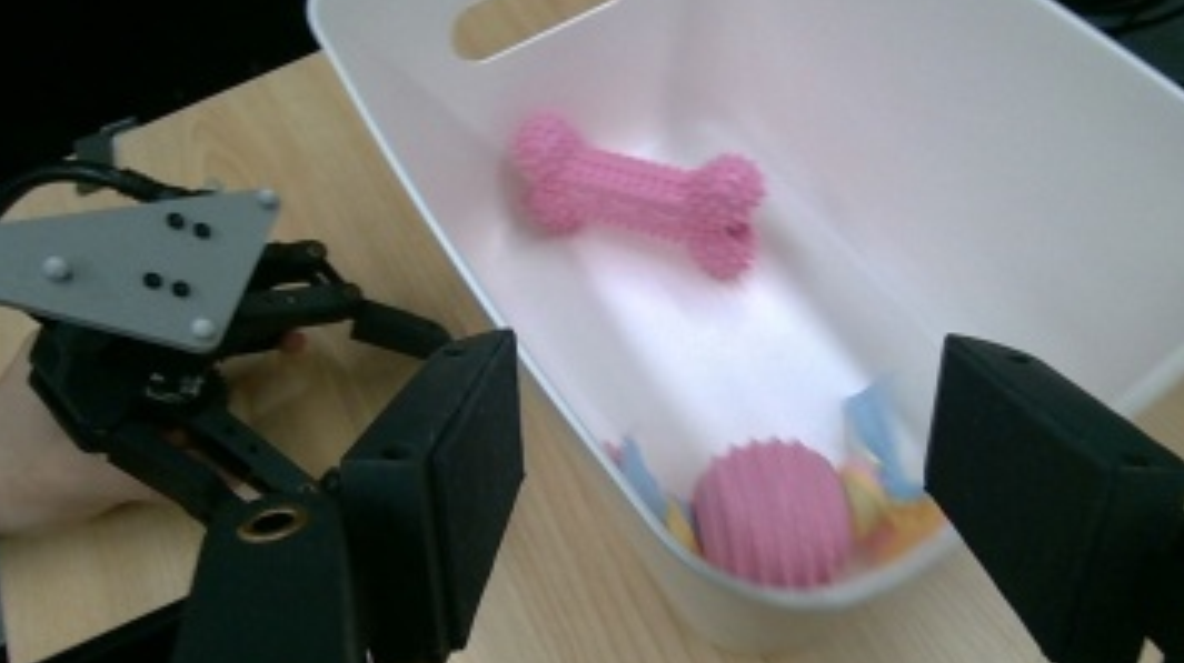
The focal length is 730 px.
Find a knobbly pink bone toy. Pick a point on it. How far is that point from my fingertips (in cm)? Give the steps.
Where the fingertips would meet: at (723, 401), depth ≈ 11.2 cm
Knobbly pink bone toy: at (602, 184), depth ≈ 31.8 cm
Forward = object depth - fingertip depth = 31.8 - 11.2 = 20.6 cm
Right of the fingertips ≈ -3.7 cm
Down from the fingertips ≈ -8.3 cm
Distance = √(forward² + right² + down²) = √(20.6² + (-3.7)² + (-8.3)²) = 22.5 cm
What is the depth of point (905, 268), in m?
0.317
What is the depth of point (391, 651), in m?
0.073
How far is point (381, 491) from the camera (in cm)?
6.8
